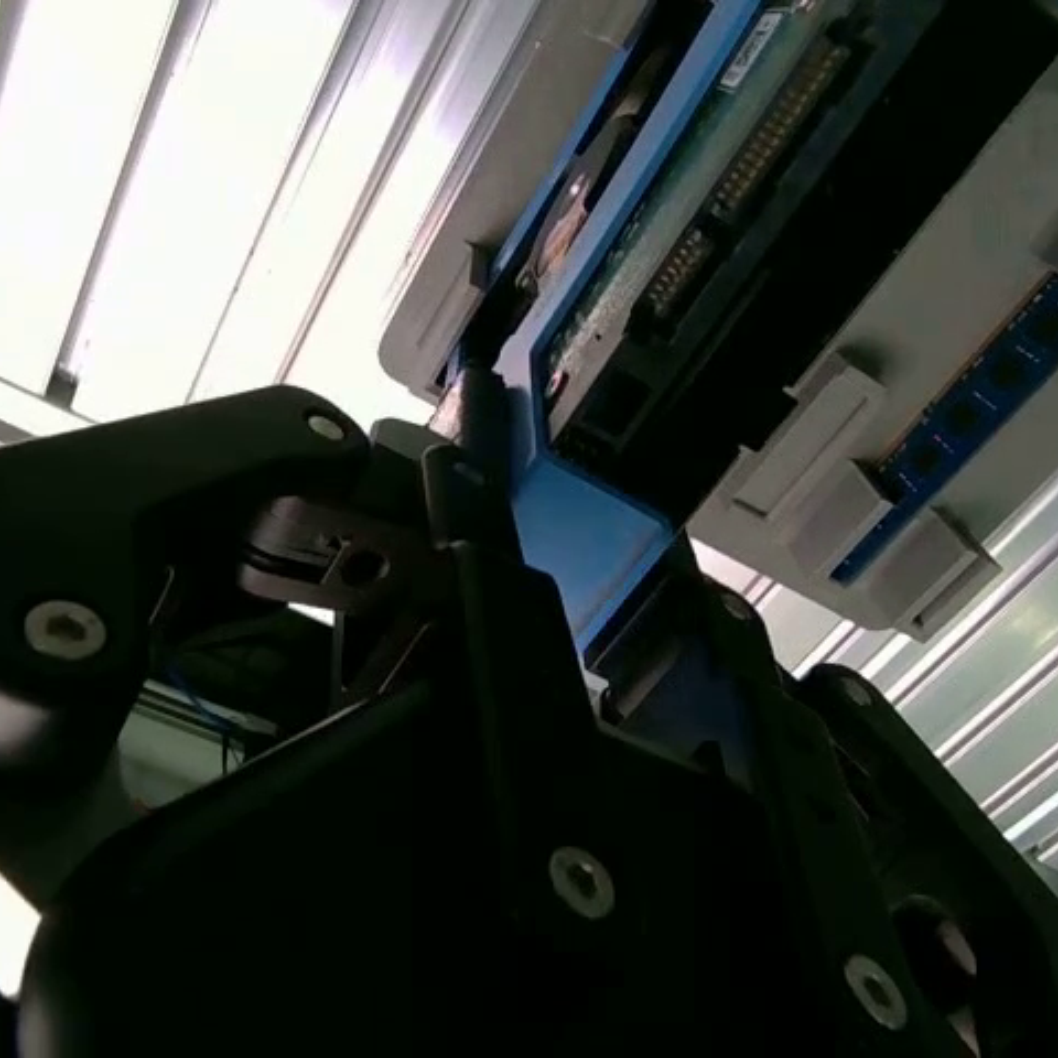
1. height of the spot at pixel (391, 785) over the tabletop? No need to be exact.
20 centimetres
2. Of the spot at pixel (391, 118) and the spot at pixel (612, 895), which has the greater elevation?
The spot at pixel (612, 895)
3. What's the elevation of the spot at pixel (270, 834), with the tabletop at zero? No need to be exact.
21 centimetres
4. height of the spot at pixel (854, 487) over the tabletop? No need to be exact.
2 centimetres
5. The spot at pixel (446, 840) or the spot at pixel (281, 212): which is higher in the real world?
The spot at pixel (446, 840)
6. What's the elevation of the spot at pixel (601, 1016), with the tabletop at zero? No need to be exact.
22 centimetres
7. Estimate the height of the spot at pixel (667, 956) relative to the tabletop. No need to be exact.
21 centimetres
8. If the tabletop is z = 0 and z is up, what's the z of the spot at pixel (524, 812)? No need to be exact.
21 centimetres
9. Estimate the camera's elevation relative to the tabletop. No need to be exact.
25 centimetres
